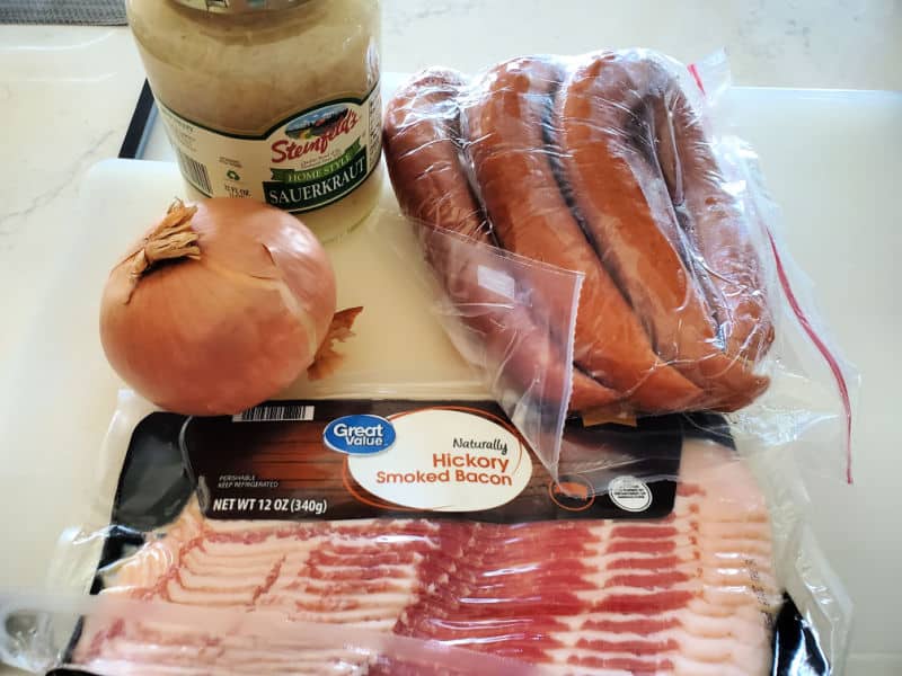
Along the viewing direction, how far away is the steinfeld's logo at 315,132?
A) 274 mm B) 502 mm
B)
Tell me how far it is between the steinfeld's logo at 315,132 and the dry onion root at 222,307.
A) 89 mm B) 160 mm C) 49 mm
A)
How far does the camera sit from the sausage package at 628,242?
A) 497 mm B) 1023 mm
A)
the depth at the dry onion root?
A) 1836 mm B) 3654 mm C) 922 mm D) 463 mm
D)
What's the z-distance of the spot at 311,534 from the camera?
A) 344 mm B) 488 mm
B)
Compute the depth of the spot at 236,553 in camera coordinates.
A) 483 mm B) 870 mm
A)
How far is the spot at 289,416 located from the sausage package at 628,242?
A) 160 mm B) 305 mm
A)
